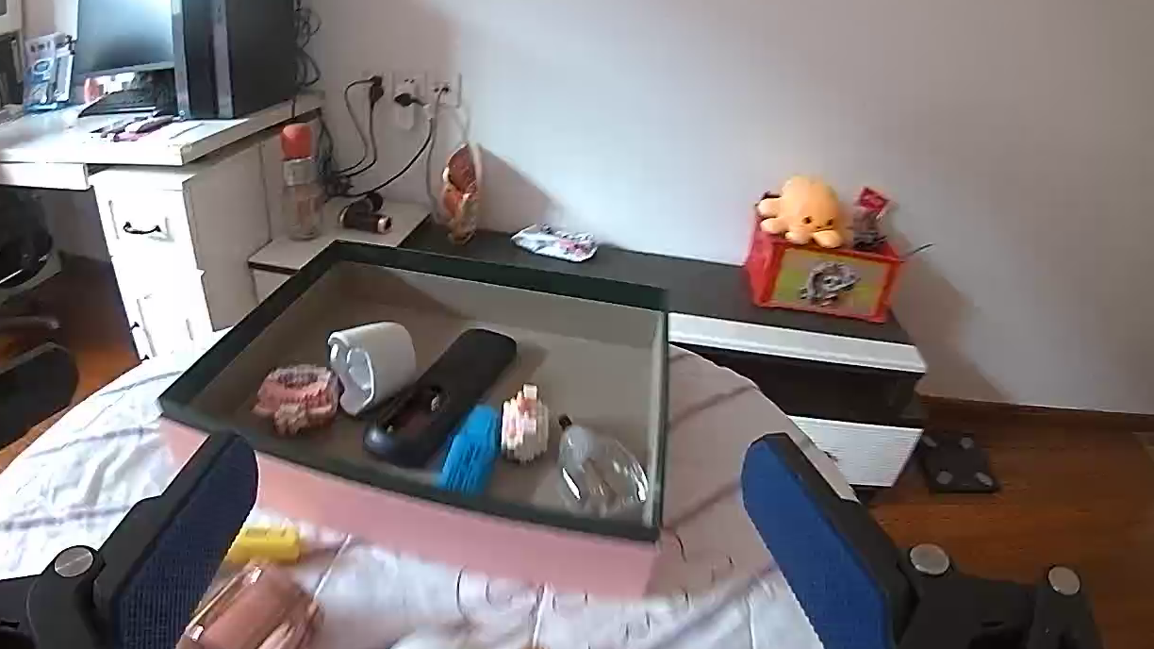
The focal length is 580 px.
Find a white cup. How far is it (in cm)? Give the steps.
Pixel: (370, 359)
Endpoints: (363, 324), (383, 404)
Apparent span = √((383 - 363)² + (404 - 324)²) = 82 px
Actual span ≈ 5.3 cm
Distance from the camera = focal length × actual span / apparent span = 580 × 5.3 / 82 = 37.5 cm
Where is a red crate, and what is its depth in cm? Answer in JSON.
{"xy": [823, 277], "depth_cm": 109.9}
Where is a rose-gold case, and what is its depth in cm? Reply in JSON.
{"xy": [253, 619], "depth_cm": 20.0}
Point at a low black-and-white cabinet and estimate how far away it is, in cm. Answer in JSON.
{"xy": [790, 324], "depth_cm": 110.1}
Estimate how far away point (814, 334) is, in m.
1.067
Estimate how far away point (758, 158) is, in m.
1.241
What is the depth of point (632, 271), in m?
1.299
